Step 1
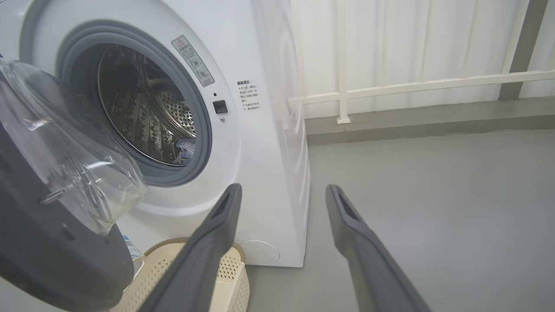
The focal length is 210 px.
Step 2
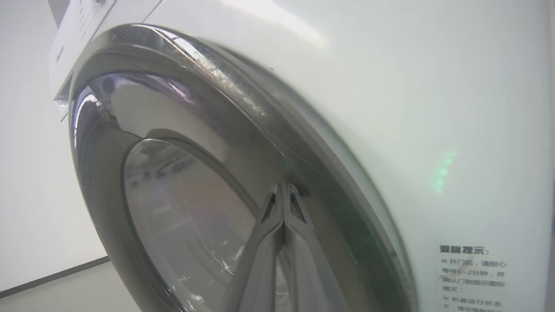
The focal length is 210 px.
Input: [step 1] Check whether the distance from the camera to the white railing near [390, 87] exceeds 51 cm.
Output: yes
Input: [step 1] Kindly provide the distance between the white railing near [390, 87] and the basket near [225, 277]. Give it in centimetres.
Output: 123
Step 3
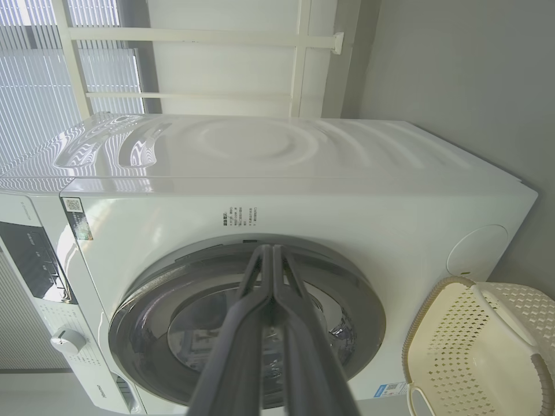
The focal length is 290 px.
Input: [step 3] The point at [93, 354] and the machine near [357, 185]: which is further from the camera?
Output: point at [93, 354]
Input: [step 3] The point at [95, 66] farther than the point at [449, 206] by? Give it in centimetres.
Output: 72
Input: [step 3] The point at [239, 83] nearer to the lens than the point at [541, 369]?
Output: no
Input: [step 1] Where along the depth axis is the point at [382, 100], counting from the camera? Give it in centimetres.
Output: 128
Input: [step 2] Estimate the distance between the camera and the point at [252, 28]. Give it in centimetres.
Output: 14
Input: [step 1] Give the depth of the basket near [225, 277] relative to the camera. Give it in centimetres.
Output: 61
